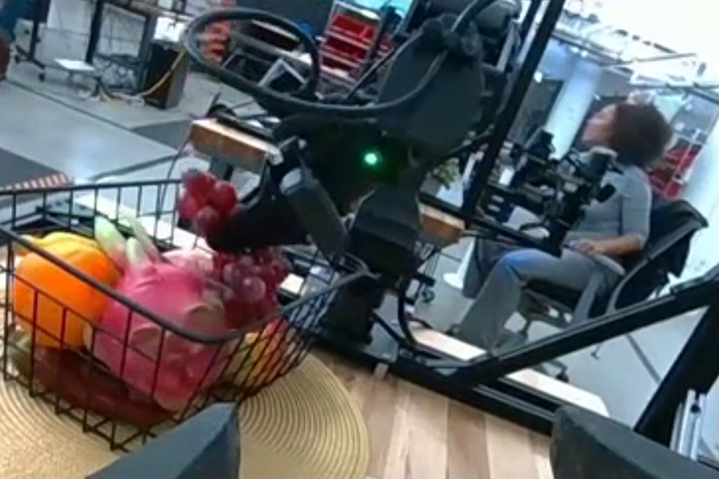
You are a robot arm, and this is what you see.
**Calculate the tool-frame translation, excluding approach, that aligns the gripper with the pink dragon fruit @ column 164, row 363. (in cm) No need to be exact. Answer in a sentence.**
Aligning the claw with the pink dragon fruit @ column 164, row 363 in the tool frame takes 13 cm left and 10 cm down.

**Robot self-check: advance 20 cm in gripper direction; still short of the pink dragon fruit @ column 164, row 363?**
Yes

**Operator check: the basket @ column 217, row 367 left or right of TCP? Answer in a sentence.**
The side of the gripper that the basket @ column 217, row 367 is on is the left.

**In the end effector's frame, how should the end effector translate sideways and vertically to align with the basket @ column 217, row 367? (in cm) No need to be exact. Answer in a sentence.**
The sideways and vertical offset from the gripper's axis to the basket @ column 217, row 367 is 10 cm left and 12 cm down.

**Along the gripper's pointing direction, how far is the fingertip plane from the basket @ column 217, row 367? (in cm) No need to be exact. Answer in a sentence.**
The remaining forward travel before the fingers are even with the basket @ column 217, row 367 is 30 cm.

